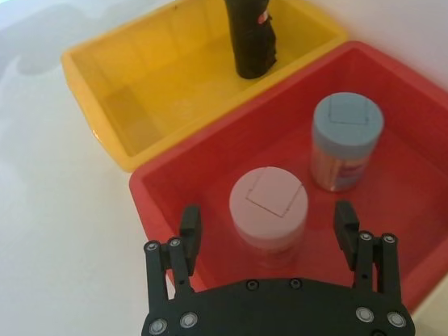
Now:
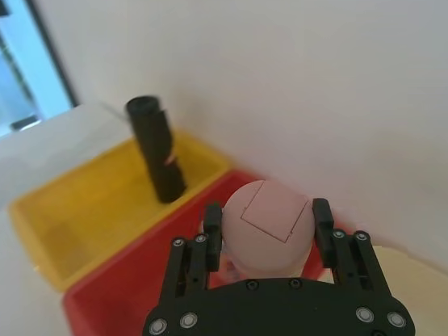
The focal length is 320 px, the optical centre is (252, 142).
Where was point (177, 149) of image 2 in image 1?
[272, 6]
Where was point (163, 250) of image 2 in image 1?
[251, 138]
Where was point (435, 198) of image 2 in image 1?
out of view
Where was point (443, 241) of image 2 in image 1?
out of view
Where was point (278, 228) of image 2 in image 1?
moved
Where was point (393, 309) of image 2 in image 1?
on the gripper
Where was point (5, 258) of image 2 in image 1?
[64, 118]
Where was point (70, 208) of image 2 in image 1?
[133, 70]
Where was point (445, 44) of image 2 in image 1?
out of view
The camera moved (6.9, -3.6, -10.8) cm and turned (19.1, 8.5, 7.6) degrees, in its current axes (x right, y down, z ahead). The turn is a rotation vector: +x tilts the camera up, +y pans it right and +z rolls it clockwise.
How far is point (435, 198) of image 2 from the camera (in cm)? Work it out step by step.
Same point in image 1: out of view, so can't triangulate
Estimated depth ≈ 27.6 cm
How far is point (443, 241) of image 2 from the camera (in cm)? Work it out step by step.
Same point in image 1: out of view, so can't triangulate
Estimated depth ≈ 29.1 cm
